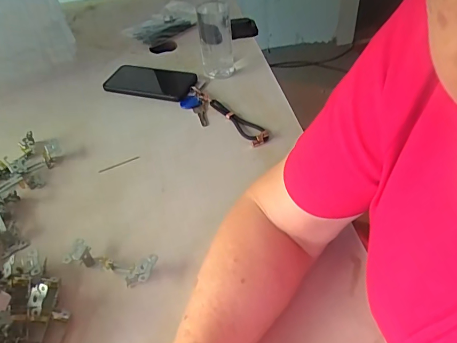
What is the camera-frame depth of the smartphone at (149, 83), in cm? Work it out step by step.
Edges: (108, 77), (191, 88)
Physical span parallel to the image plane ≈ 15.3 cm
Apparent span = √((191 - 108)² + (88 - 77)²) = 84 px
Focal length ≈ 390 px
Distance from the camera = focal length · physical span / apparent span = 390 · 15.3 / 84 = 71.0 cm
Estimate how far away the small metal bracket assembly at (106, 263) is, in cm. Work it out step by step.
Edges: (65, 255), (151, 273)
Physical span parallel to the image plane ≈ 10.0 cm
Apparent span = √((151 - 65)² + (273 - 255)²) = 88 px
Distance from the camera = focal length · physical span / apparent span = 390 · 10.0 / 88 = 44.3 cm
